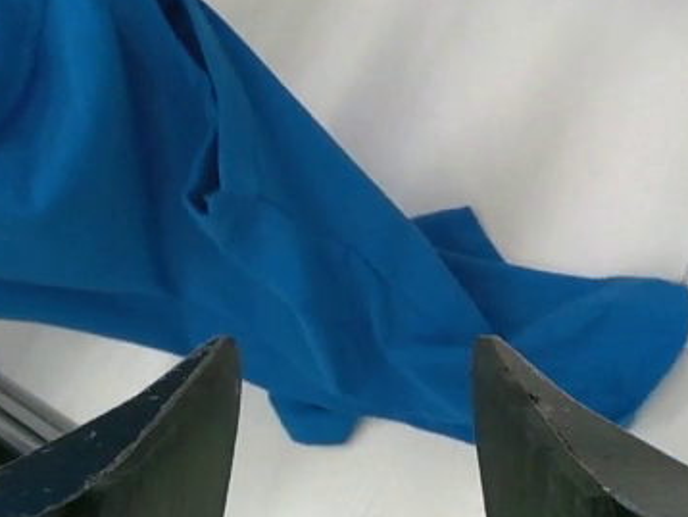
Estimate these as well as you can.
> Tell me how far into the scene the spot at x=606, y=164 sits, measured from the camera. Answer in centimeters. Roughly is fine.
Looks like 49 centimeters.
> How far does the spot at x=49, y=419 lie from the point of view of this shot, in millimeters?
It's roughly 564 millimeters from the lens.
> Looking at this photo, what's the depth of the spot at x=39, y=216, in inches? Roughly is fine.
14 inches from the camera.
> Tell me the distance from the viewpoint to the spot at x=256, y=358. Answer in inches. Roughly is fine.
Close to 18 inches.
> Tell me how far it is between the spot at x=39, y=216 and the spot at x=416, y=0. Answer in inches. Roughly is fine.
roughly 14 inches
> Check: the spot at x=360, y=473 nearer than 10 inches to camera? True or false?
False
